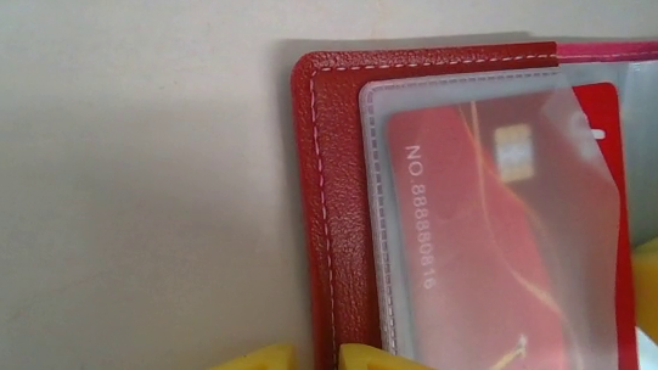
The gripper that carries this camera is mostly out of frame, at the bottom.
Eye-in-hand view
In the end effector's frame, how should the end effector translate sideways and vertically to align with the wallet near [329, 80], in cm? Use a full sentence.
The sideways and vertical offset from the gripper's axis to the wallet near [329, 80] is 0.2 cm right and 5.2 cm up.
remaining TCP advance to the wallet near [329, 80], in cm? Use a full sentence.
The along-axis distance from the fingertips to the wallet near [329, 80] works out to 1.7 cm.
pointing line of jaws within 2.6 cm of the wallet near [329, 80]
No
